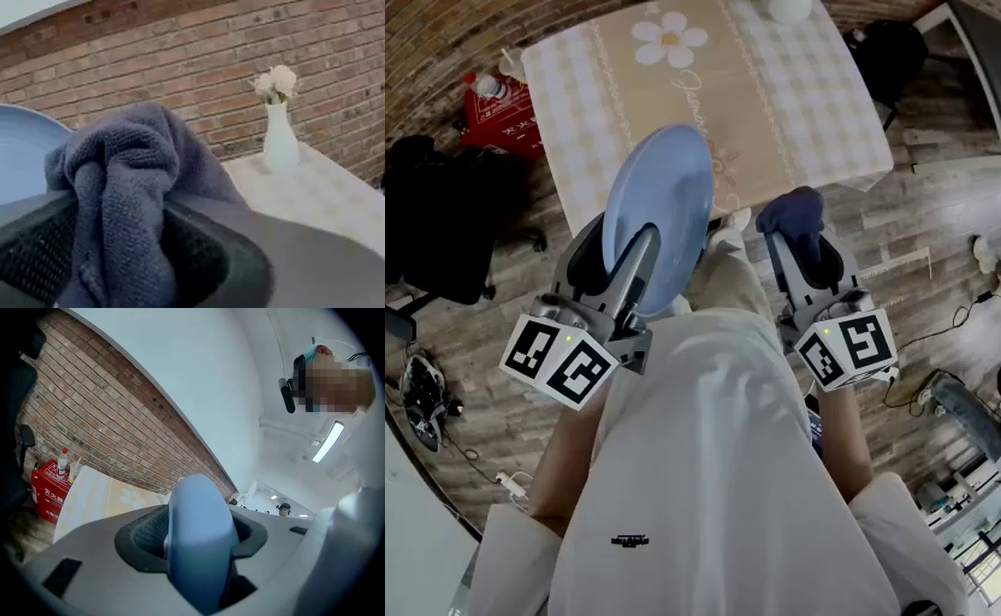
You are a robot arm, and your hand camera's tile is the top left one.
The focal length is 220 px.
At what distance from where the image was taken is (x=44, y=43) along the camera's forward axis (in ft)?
2.54

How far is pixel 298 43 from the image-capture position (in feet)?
2.96

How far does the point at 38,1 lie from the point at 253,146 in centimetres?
109.9

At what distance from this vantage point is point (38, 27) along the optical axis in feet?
2.42

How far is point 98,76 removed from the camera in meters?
0.86

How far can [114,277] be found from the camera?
91 mm

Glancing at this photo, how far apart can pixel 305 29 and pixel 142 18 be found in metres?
0.70

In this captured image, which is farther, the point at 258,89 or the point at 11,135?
the point at 258,89

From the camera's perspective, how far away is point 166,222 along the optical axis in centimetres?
10.2

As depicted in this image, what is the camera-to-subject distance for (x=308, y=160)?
0.75 metres

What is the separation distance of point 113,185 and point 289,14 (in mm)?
1055

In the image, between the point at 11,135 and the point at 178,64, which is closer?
the point at 11,135

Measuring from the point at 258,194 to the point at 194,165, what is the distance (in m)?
0.60

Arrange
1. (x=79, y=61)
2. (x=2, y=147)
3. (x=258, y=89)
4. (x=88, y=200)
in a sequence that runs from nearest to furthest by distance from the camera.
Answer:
(x=88, y=200)
(x=2, y=147)
(x=258, y=89)
(x=79, y=61)

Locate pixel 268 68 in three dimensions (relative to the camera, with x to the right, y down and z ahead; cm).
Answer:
(33.3, -33.0, 92.6)

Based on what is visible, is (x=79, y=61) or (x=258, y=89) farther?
(x=79, y=61)

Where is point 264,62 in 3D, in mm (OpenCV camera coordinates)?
(314, -353, 914)

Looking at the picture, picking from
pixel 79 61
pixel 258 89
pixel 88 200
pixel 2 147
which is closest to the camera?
pixel 88 200

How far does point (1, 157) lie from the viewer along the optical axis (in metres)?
0.19

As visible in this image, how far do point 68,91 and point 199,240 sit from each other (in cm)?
100.5

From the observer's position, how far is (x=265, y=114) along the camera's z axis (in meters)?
1.00

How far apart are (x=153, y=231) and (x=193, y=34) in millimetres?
894

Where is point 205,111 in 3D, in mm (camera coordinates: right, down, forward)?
(56, -172, 964)
